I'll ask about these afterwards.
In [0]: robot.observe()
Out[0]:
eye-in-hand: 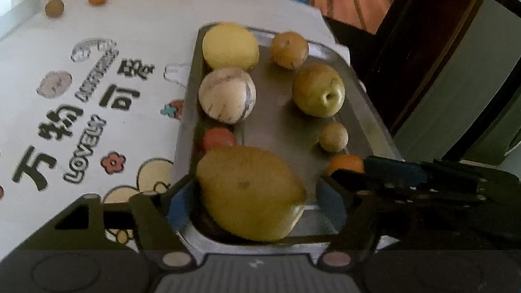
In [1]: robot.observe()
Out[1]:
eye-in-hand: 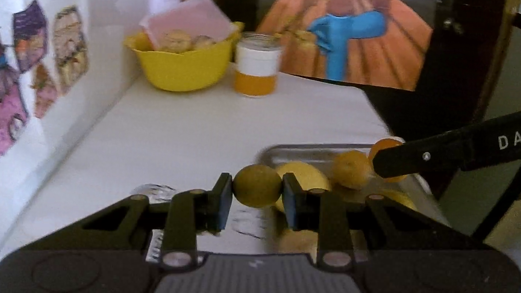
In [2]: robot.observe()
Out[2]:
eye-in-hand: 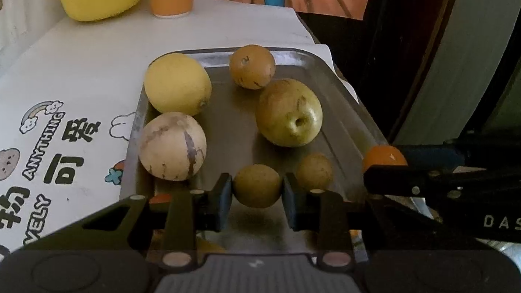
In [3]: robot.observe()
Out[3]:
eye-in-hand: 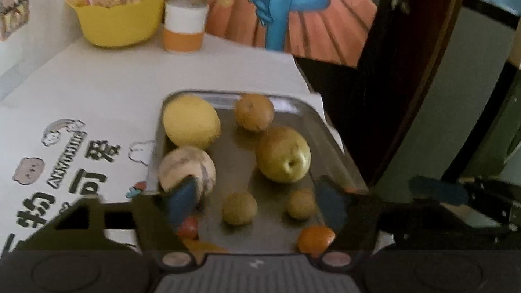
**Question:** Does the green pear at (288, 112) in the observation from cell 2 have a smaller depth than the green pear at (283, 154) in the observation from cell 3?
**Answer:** yes

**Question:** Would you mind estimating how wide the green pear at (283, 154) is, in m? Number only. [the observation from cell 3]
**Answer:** 0.051

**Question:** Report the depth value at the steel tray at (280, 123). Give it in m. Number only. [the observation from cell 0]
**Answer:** 0.257

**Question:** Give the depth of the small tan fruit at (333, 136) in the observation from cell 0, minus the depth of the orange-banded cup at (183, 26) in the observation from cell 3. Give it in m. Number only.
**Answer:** -0.232

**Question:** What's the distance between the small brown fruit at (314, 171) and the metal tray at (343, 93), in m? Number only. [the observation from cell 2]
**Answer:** 0.118

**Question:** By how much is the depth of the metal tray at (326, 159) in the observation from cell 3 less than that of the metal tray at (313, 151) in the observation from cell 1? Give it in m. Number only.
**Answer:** 0.049

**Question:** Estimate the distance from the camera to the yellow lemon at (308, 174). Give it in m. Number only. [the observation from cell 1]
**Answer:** 0.254

